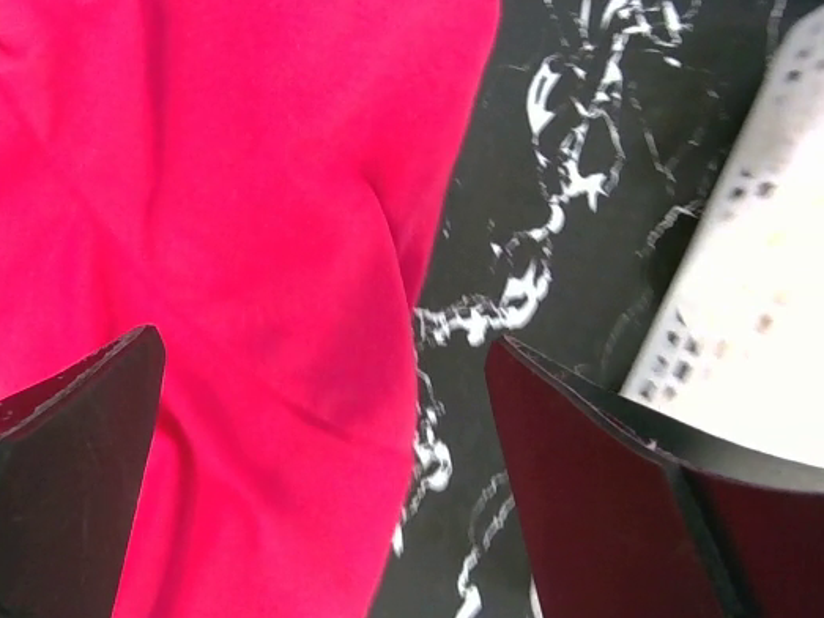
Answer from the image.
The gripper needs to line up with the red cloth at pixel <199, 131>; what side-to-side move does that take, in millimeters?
36 mm to the left.
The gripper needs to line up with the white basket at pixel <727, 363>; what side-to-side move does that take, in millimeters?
157 mm to the right.
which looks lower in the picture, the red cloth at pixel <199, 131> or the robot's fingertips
The robot's fingertips.
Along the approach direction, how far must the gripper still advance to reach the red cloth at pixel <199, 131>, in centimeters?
7.2 cm.
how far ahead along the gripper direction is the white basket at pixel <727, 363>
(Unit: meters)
0.044 m.
